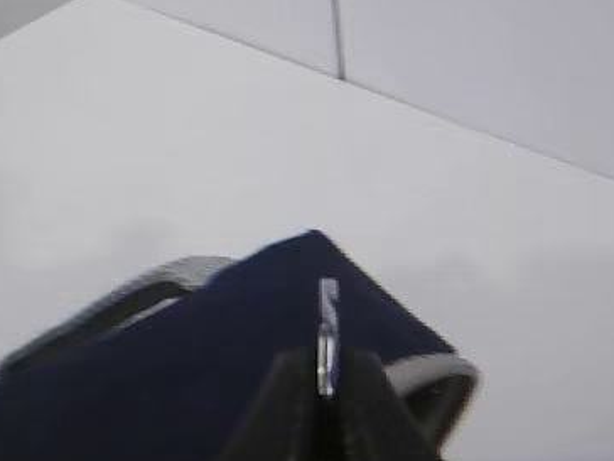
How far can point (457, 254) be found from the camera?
1.633 feet

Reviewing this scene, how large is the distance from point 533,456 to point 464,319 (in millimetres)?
91

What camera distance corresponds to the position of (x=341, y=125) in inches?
24.00

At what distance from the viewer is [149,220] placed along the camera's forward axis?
1.820 feet

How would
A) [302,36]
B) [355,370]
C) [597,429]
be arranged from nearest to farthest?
1. [355,370]
2. [597,429]
3. [302,36]

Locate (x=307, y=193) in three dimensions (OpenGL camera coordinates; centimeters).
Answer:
(0.1, 2.5, -55.7)

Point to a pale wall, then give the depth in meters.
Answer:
(597, 12), 0.474 meters

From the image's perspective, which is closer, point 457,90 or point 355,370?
point 355,370

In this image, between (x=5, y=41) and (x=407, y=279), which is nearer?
(x=407, y=279)

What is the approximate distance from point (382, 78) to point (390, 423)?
55.1cm

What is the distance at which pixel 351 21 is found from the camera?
612mm

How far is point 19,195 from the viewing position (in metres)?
0.592

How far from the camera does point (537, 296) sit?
466mm

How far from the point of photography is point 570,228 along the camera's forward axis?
502 millimetres

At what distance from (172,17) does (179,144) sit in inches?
7.86

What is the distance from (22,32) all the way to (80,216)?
0.291m

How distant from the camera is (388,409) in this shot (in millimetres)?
98

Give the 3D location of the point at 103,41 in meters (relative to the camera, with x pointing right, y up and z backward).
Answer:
(-0.181, 0.169, -0.746)
